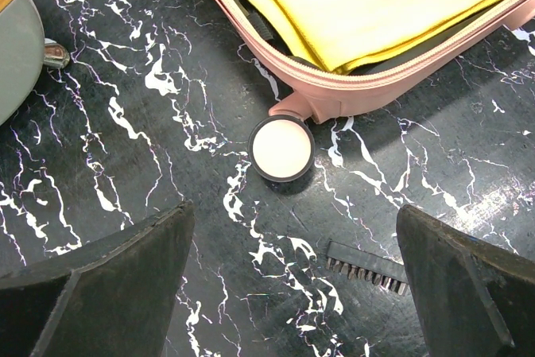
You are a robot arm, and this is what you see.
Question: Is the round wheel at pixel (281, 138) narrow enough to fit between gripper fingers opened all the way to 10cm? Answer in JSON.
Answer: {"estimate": true}

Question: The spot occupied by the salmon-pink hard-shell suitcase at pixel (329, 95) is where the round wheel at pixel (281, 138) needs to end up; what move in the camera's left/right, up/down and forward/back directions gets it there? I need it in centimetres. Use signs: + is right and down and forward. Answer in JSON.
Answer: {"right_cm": 3.5, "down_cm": -2.5, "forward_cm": -4.4}

